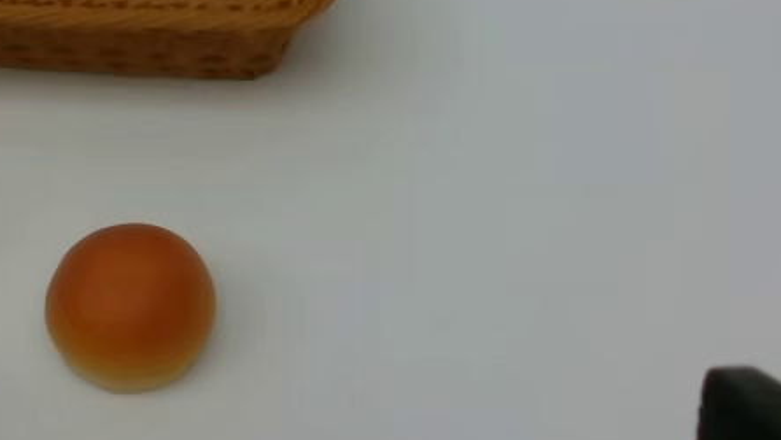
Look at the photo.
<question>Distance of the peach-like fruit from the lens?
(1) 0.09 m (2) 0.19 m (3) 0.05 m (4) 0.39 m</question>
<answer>4</answer>
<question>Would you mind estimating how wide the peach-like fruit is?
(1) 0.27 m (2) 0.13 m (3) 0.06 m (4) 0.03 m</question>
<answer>3</answer>
